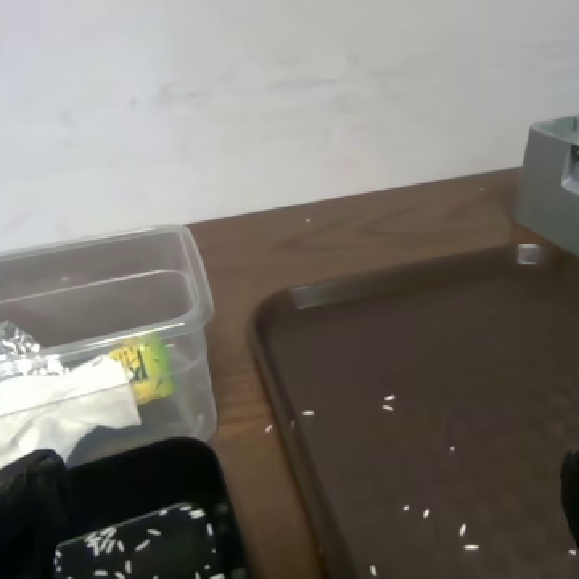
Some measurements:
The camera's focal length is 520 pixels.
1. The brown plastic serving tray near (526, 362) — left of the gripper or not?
nope
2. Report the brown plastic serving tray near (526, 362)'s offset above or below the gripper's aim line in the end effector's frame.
down by 13.5 centimetres
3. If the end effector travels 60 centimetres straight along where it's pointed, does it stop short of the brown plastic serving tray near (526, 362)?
nope
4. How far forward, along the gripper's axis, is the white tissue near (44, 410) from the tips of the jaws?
about 13.6 centimetres
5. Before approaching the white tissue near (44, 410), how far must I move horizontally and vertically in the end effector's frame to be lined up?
left by 13.6 centimetres, then down by 9.7 centimetres
